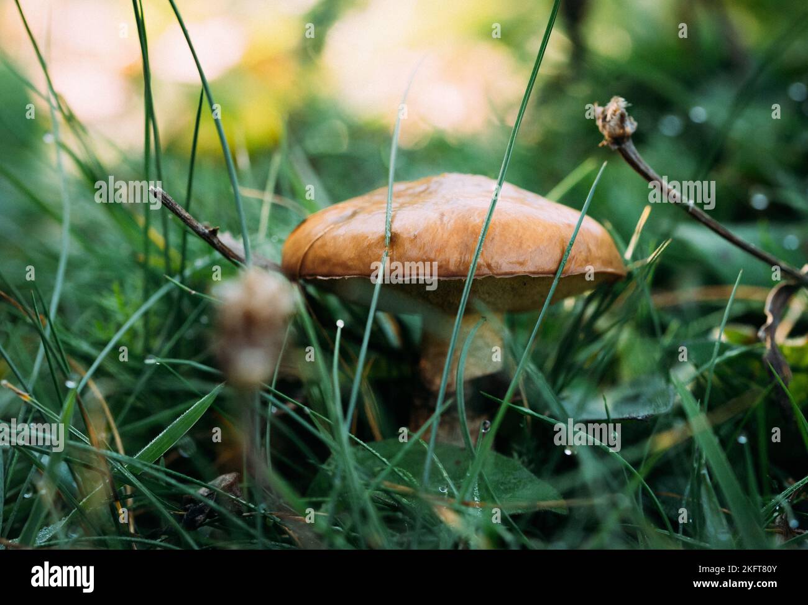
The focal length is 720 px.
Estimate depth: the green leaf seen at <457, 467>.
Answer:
8 inches.
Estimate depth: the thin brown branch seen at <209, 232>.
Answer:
8 inches.
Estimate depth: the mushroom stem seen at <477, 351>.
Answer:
9 inches.
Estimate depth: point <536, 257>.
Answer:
7 inches.
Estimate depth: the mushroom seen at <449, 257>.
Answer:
7 inches.
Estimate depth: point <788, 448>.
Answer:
8 inches.
